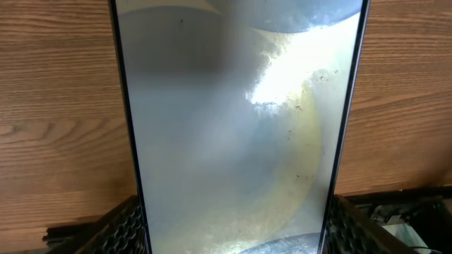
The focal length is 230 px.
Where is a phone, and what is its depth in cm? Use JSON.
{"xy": [237, 67], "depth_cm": 7.8}
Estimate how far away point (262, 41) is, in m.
0.075
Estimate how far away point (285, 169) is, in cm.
9.0
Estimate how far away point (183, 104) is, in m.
0.081
